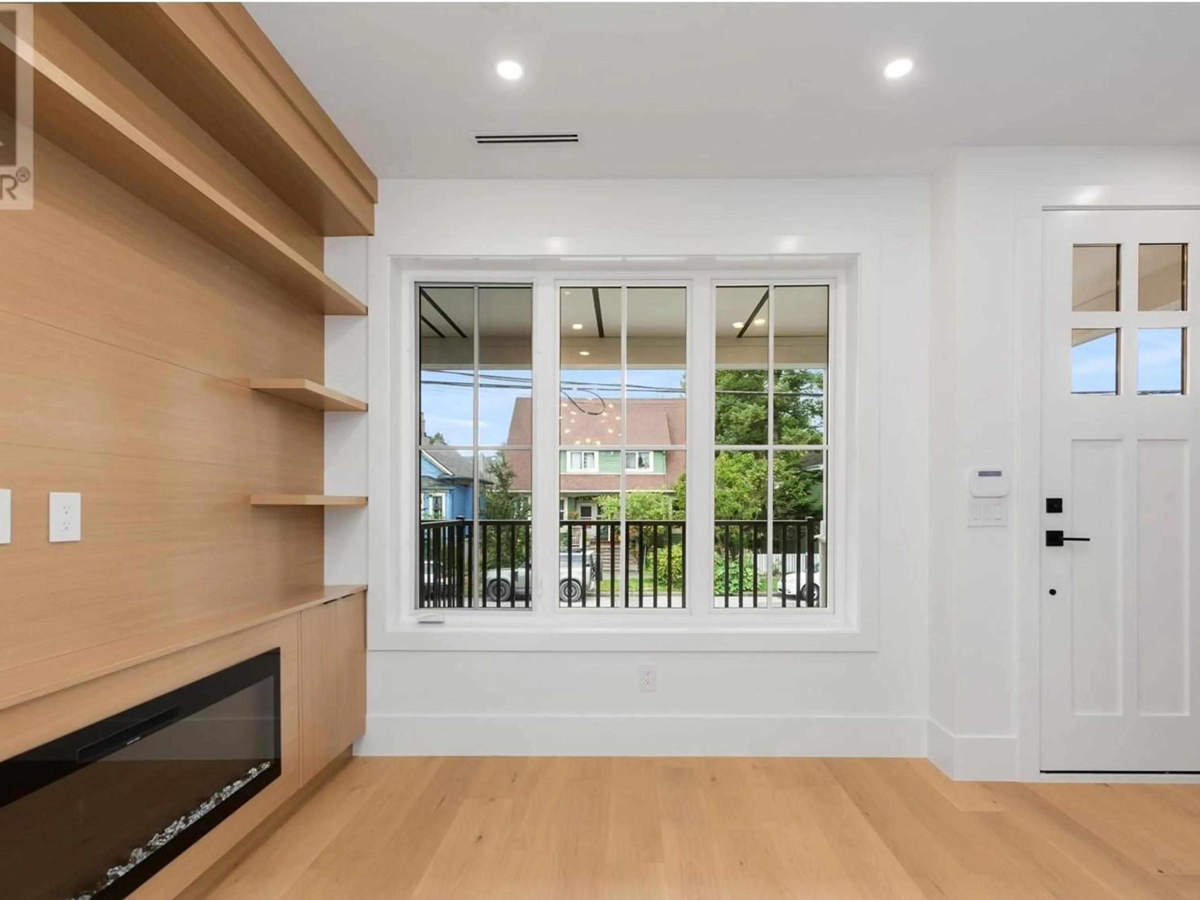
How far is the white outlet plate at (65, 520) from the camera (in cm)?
157.1
